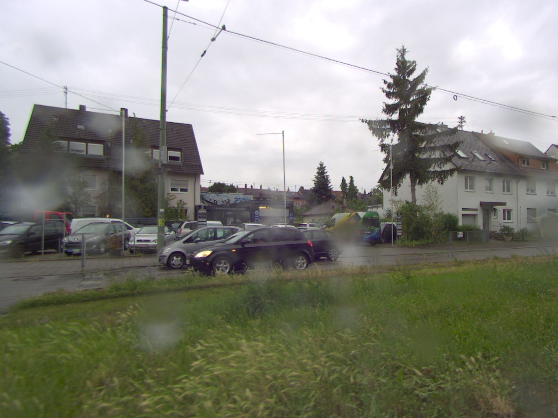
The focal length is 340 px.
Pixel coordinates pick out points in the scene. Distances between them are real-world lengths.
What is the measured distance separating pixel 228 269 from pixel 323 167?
182 ft

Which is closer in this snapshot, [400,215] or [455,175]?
[400,215]

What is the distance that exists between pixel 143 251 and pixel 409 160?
1946 cm

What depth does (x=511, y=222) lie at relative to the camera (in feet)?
114

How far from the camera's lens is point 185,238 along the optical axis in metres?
13.1

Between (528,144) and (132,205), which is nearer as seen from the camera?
(132,205)

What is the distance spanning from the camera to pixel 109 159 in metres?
32.7

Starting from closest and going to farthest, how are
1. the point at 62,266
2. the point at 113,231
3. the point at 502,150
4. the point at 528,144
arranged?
the point at 62,266
the point at 113,231
the point at 502,150
the point at 528,144

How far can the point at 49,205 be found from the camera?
1076 inches

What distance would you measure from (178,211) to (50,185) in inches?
442

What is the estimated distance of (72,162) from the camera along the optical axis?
102ft

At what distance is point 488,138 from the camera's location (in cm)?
3951

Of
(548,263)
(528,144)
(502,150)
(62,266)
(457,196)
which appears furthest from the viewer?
(528,144)

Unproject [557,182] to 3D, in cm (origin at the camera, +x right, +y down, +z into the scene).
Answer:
(3220, -292, 3858)

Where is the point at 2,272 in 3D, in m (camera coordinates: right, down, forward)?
(-8.65, 1.91, 11.08)

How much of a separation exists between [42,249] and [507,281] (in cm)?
2040

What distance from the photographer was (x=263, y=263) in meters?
9.42

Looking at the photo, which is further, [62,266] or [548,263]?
[62,266]

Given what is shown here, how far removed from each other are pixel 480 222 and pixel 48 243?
3446 centimetres

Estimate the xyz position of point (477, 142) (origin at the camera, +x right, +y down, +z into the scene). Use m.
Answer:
(21.90, -7.04, 37.17)

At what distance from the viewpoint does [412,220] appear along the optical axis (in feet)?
82.5

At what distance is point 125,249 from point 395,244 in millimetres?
16977

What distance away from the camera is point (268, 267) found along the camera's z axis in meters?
9.42
